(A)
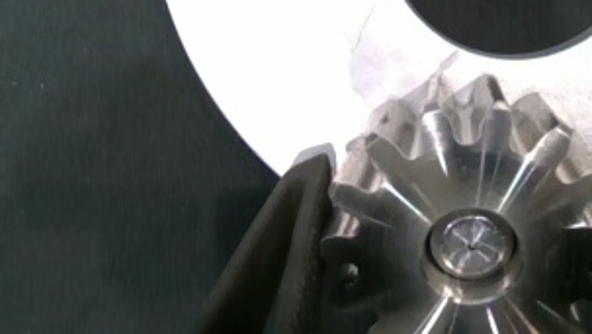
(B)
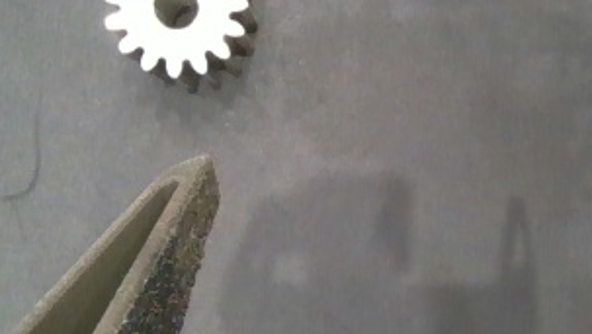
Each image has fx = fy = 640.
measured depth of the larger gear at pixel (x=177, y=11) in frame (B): 25.3 cm.
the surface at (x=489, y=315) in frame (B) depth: 25.9 cm.
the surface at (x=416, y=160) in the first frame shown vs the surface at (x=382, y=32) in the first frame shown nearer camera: The surface at (x=416, y=160) in the first frame shown.
